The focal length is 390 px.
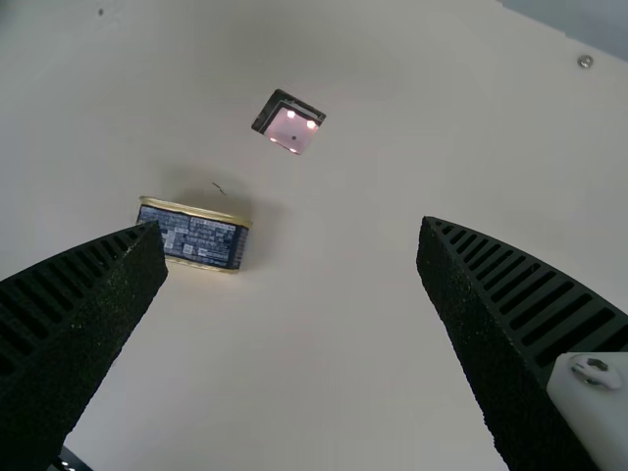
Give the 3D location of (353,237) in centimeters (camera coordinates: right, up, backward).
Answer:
(3.7, -0.3, -36.7)

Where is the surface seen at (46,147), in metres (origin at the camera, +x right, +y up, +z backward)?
(-0.290, 0.095, -0.412)

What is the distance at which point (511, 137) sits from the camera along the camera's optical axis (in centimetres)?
37.0

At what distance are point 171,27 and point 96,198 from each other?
206mm

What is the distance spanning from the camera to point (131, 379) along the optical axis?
0.36 m

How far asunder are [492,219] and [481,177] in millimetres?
42

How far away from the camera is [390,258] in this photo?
36.1cm

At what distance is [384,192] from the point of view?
0.37 metres

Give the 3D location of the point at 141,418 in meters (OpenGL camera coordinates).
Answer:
(-0.160, -0.170, -0.354)

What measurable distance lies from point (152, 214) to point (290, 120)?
16.4 centimetres

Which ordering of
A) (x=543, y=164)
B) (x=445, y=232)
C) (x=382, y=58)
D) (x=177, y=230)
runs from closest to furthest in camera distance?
(x=445, y=232)
(x=177, y=230)
(x=543, y=164)
(x=382, y=58)

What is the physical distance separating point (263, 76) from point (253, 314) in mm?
246

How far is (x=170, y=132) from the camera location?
402 mm

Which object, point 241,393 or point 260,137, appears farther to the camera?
point 260,137

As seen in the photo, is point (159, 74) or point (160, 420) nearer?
point (160, 420)

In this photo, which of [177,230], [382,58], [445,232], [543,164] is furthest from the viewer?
[382,58]

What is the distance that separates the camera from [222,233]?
326mm

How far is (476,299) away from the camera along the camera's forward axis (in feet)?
0.28

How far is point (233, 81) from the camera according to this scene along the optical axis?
406mm

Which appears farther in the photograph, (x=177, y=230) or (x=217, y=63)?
(x=217, y=63)

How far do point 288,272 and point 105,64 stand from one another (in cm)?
31.2

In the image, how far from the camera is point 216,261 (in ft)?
1.06

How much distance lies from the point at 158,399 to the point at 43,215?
22.6cm
